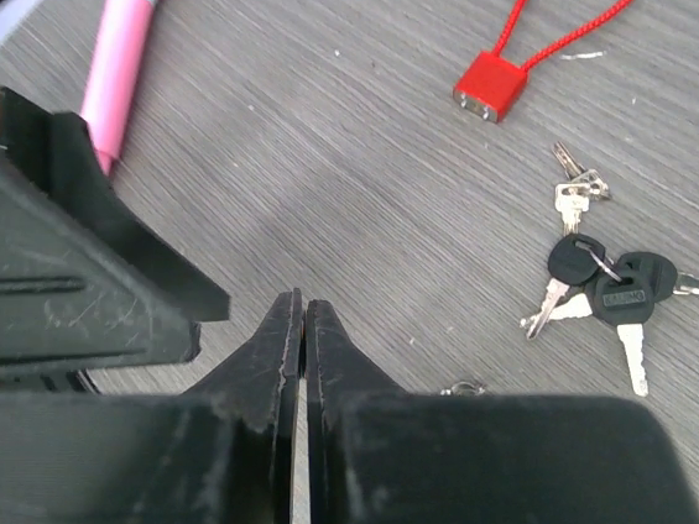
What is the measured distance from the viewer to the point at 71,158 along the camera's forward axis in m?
0.234

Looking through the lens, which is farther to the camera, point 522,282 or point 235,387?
point 522,282

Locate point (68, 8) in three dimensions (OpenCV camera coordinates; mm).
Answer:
(-257, -233, 466)

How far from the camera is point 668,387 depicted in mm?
278

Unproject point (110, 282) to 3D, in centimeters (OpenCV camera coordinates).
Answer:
(-6.8, 0.6, 14.7)

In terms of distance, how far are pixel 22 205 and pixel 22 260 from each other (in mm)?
15

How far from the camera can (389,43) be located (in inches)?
14.54

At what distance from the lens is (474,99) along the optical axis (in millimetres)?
325

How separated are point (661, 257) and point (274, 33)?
0.980ft

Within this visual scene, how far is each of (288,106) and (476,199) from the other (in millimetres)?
149

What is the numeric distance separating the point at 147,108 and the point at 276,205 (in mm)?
148

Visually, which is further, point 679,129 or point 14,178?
point 679,129

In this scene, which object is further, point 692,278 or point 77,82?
point 77,82

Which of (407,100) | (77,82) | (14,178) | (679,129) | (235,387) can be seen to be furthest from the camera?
(77,82)

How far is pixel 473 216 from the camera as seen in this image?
0.325 meters

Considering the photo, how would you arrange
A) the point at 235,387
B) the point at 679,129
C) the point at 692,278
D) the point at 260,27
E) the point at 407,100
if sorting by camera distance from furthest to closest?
the point at 260,27 → the point at 407,100 → the point at 679,129 → the point at 692,278 → the point at 235,387

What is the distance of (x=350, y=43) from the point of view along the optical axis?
0.378m

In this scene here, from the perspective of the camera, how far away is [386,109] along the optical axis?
357 millimetres

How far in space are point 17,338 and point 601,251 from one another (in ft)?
0.878

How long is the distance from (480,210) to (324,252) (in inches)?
3.89

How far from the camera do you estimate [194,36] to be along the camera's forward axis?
1.370ft

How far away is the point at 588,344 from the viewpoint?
29.2cm

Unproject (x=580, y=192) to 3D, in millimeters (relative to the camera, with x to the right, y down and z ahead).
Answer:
(130, -40, 308)
